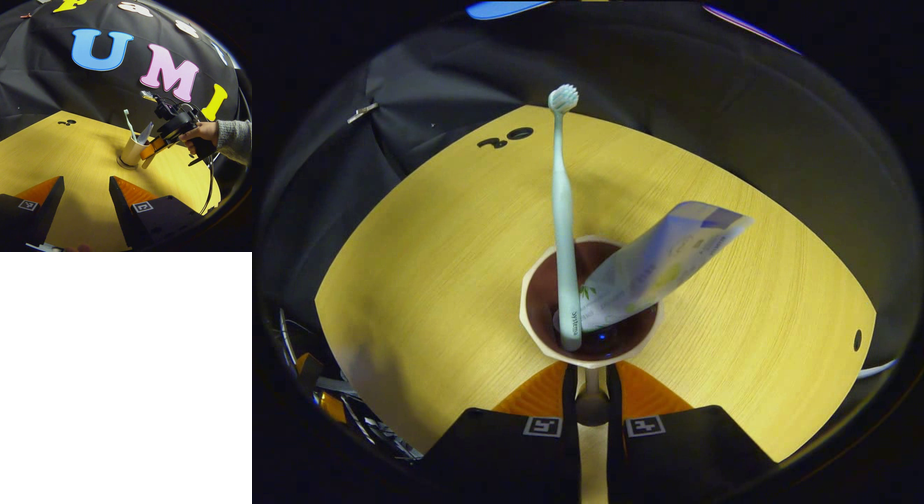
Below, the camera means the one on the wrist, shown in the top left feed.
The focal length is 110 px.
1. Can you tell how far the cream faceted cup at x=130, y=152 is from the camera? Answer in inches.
15.0 inches
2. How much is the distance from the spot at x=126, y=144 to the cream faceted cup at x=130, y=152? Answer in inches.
1.4 inches
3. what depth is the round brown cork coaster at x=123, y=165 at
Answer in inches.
15.0 inches
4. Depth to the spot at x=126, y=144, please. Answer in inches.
15.7 inches
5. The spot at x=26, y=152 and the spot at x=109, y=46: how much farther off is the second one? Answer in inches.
8.3 inches
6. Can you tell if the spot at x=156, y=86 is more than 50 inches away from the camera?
no
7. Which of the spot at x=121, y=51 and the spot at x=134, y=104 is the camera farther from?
the spot at x=134, y=104
